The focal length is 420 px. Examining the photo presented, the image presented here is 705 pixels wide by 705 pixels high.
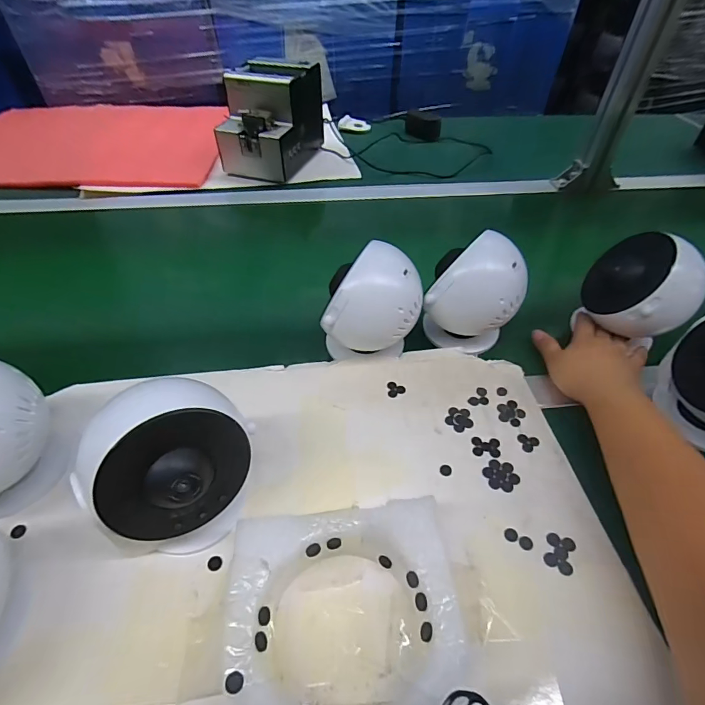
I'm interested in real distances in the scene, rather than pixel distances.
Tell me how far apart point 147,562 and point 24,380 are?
0.17 meters

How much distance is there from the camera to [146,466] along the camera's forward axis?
10.21 inches

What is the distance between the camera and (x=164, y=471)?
268 millimetres

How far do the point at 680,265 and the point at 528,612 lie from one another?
1.109 feet

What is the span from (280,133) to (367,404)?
0.52 metres

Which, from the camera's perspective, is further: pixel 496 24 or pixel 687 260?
pixel 496 24

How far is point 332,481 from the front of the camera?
1.146 feet

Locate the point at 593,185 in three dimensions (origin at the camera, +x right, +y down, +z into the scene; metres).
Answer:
(0.428, -0.297, 0.738)

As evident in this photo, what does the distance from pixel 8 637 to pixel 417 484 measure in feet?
0.99

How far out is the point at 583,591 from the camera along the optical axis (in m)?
0.30

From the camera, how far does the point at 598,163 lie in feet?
2.32

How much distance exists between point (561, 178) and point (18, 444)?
85.4 centimetres

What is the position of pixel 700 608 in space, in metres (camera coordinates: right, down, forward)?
(0.211, 0.155, 0.252)

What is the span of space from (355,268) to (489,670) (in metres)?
0.31

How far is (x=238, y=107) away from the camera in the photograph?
71.4 centimetres

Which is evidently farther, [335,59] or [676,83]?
[676,83]

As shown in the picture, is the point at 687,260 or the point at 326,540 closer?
the point at 326,540

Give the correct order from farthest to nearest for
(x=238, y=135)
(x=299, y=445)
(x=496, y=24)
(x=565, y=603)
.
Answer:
(x=496, y=24), (x=238, y=135), (x=299, y=445), (x=565, y=603)

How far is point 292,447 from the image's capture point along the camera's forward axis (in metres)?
0.37

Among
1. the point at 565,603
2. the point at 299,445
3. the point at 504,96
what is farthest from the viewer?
the point at 504,96

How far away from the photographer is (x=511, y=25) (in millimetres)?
959

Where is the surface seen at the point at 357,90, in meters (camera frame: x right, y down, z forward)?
(0.011, -0.639, 1.015)

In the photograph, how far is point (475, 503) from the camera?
0.34m
